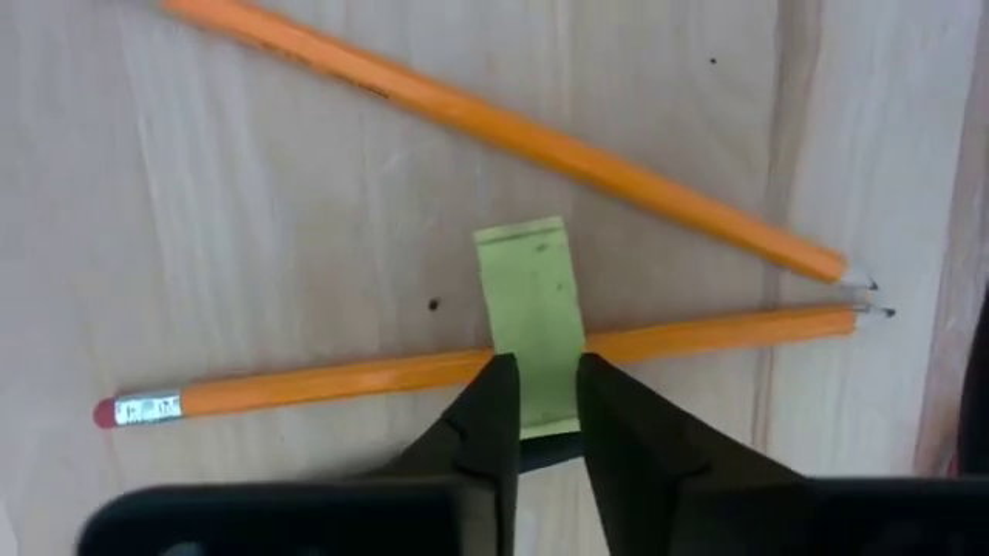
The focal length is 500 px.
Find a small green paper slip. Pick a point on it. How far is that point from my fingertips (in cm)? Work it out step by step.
Where the fingertips would meet: pixel (544, 370), depth: about 11.0 cm
Small green paper slip: pixel (529, 286), depth: about 10.5 cm
Forward = object depth - fingertip depth = 10.5 - 11.0 = -0.5 cm
Right of the fingertips: about -0.4 cm
Down from the fingertips: about -1.8 cm
Distance = sqrt(forward^2 + right^2 + down^2) = sqrt((-0.5)^2 + (-0.4)^2 + (-1.8)^2) = 1.9 cm
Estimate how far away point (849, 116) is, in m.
0.115
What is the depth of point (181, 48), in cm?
10.2
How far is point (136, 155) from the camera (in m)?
0.106
